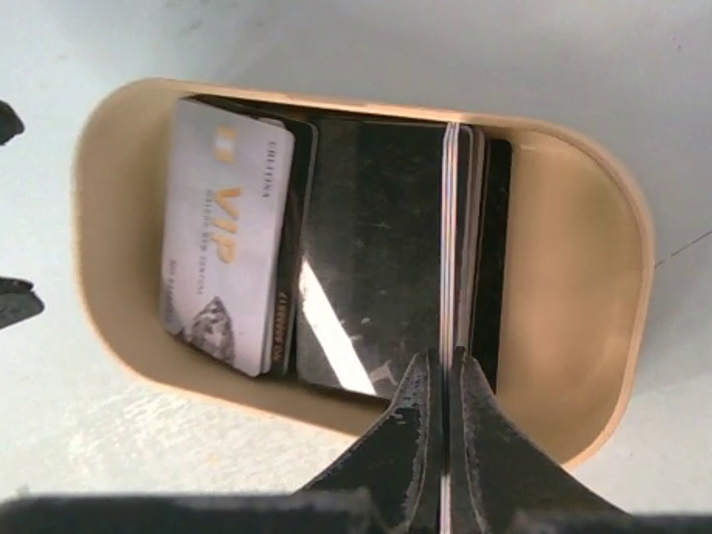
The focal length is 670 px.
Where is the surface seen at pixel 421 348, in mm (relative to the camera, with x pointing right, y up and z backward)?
(21, -25, -205)

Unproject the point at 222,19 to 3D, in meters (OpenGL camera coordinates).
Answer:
(-0.047, 0.089, -0.253)

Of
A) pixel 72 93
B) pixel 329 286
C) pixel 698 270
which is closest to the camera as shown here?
pixel 698 270

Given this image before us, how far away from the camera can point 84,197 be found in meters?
0.242

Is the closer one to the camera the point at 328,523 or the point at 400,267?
the point at 328,523

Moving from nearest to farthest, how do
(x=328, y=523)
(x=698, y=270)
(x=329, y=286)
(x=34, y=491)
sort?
(x=328, y=523) → (x=698, y=270) → (x=329, y=286) → (x=34, y=491)

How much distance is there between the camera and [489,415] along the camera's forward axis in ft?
0.333

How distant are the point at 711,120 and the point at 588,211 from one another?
0.044 m

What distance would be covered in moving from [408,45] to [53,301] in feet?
0.659

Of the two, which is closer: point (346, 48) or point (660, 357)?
point (660, 357)

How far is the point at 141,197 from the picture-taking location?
0.842ft

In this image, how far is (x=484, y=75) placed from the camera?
0.693 feet

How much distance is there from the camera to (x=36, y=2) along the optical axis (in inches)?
11.49

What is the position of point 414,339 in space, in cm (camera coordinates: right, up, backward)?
(1.9, -2.2, -20.6)

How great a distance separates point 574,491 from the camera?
0.236 feet

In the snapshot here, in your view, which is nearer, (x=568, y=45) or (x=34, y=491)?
(x=568, y=45)

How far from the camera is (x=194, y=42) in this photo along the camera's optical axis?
0.260 m

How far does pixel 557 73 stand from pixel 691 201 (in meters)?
0.056

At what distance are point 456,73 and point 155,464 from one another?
0.705 ft

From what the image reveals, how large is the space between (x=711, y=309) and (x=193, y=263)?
175mm

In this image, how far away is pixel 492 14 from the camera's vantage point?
0.679 feet

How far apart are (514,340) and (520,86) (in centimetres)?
8.1

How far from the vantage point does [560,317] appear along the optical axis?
21.0cm
